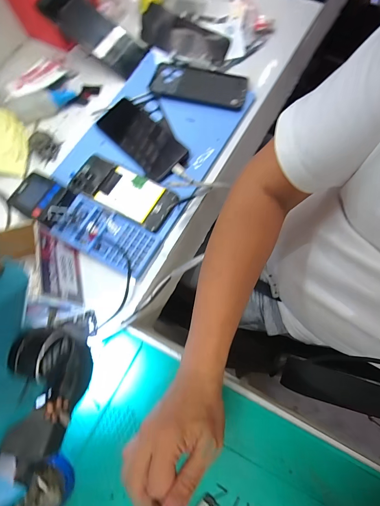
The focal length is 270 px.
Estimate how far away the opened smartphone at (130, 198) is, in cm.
41.7
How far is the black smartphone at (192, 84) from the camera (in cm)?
47.4
